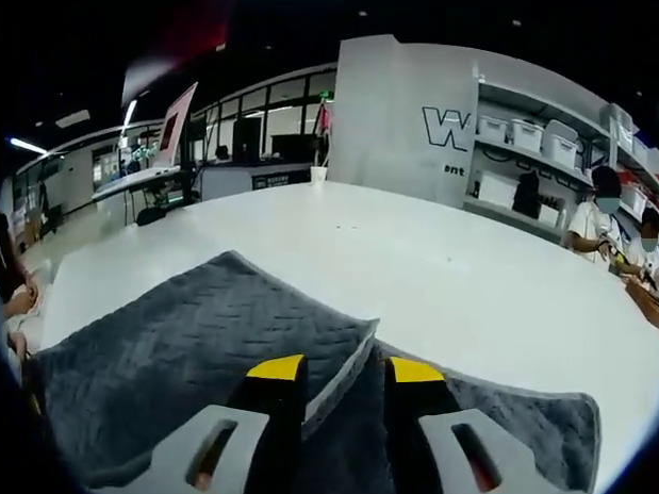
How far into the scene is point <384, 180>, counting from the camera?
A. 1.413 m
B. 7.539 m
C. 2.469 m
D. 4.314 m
C. 2.469 m

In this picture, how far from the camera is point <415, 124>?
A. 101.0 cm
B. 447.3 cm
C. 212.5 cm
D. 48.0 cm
C. 212.5 cm

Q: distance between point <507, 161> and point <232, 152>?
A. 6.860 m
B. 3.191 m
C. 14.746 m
B. 3.191 m

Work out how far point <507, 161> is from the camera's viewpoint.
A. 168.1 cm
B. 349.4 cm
A. 168.1 cm

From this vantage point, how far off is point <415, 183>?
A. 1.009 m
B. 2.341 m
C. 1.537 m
B. 2.341 m

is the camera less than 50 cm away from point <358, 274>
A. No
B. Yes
B. Yes

